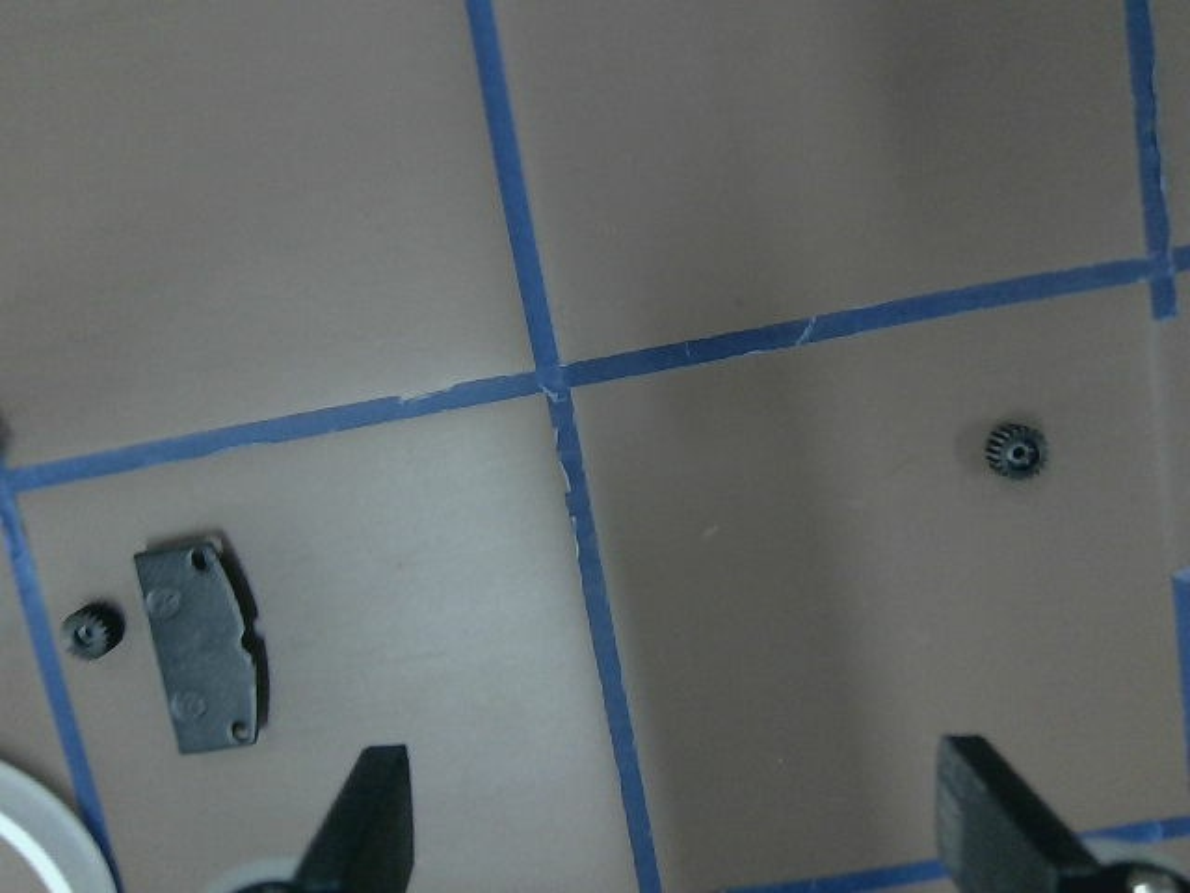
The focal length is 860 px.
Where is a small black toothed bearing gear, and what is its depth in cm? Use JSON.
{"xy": [1014, 451], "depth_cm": 34.7}
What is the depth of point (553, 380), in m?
0.35
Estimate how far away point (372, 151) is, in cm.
33.9
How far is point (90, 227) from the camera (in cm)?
34.7
